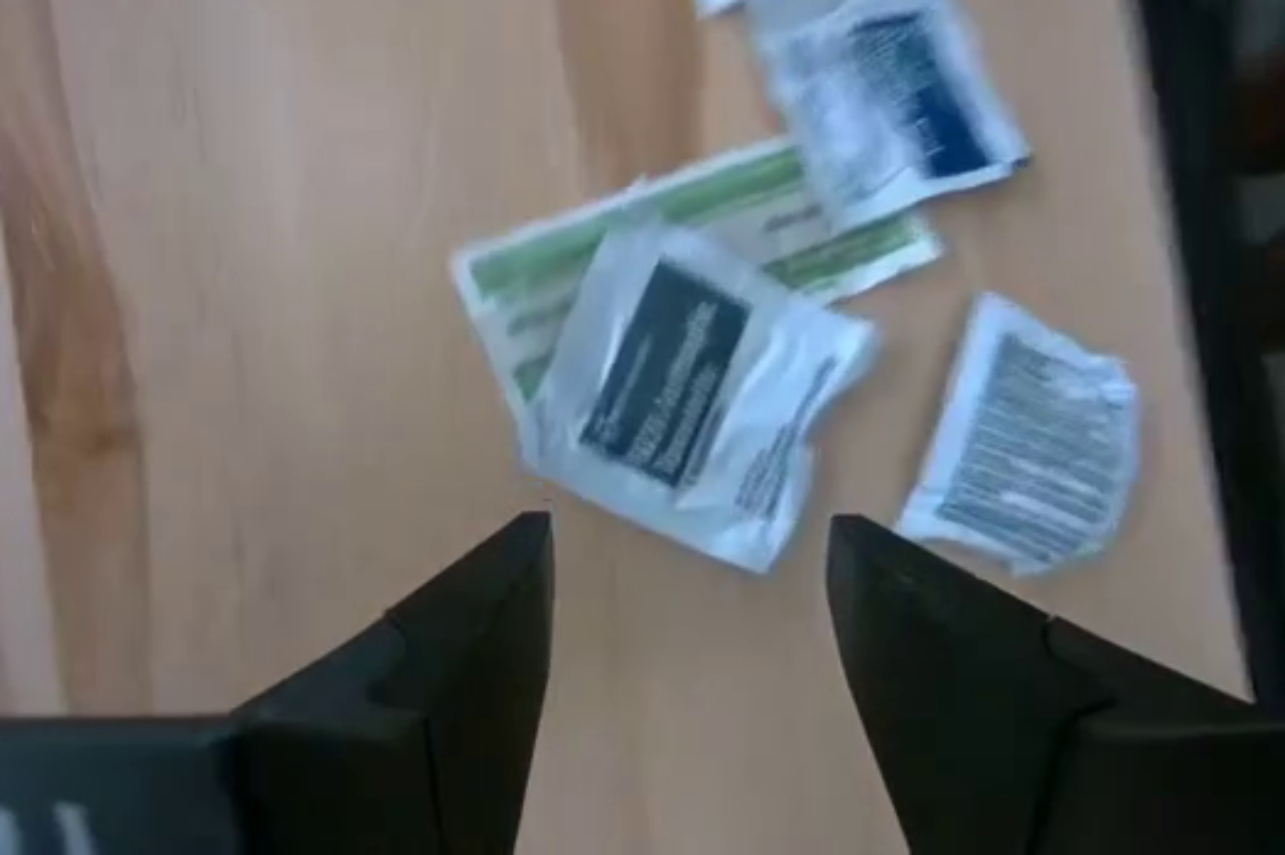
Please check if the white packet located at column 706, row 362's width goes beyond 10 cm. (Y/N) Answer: N.
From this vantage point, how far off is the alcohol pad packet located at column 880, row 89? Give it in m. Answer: That's 0.158 m.
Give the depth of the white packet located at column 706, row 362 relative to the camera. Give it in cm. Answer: It's about 14.4 cm away.
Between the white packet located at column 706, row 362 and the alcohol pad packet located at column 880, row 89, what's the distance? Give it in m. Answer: About 0.068 m.
